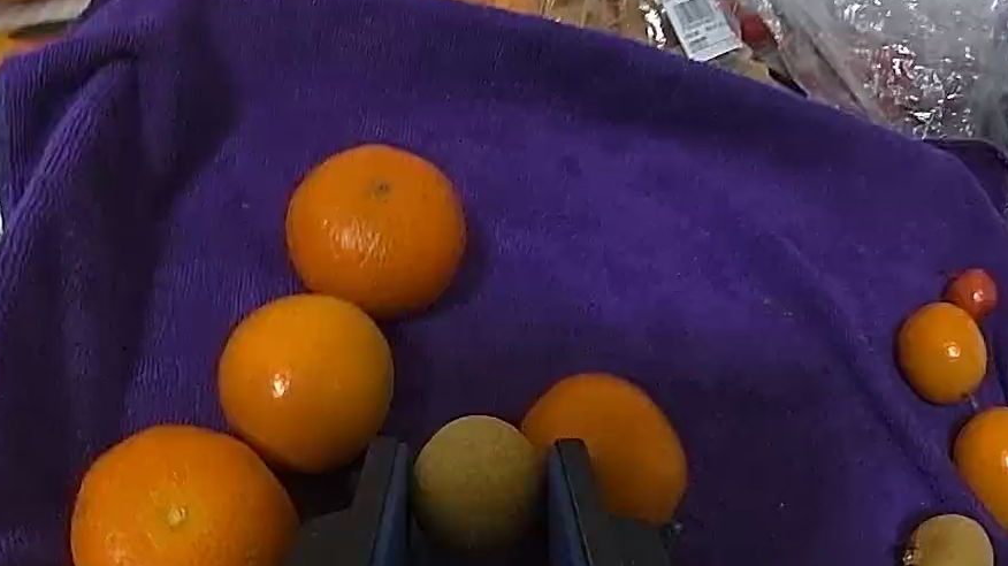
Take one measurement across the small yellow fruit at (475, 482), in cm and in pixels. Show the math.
Physical span ≈ 2.2 cm
Endpoints: (473, 549), (479, 416)
Span in the image = sqrt((479 - 473)^2 + (549 - 416)^2) = 133 px
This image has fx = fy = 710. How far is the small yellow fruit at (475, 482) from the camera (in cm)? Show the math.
Distance from the camera = focal length * physical span / span in the image = 710 * 2.2 / 133 = 11.7 cm
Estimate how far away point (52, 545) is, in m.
0.100
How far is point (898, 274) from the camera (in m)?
0.246
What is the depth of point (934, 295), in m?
0.243
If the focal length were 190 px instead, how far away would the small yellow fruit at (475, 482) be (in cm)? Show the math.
Distance from the camera = focal length * physical span / span in the image = 190 * 2.2 / 133 = 3.1 cm
